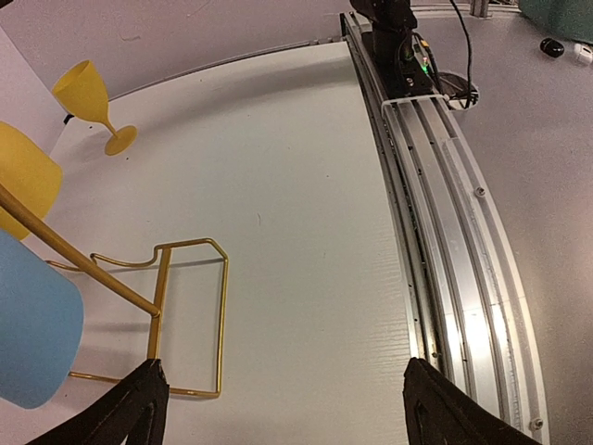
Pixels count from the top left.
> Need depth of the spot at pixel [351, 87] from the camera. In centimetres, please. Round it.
46 centimetres
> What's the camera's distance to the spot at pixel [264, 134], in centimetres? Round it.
44 centimetres
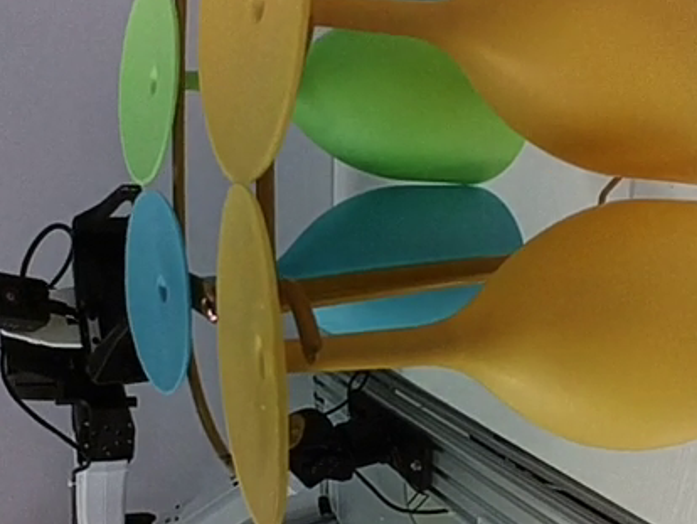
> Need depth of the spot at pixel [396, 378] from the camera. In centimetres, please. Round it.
74 centimetres
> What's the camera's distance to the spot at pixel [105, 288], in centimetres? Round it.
41 centimetres
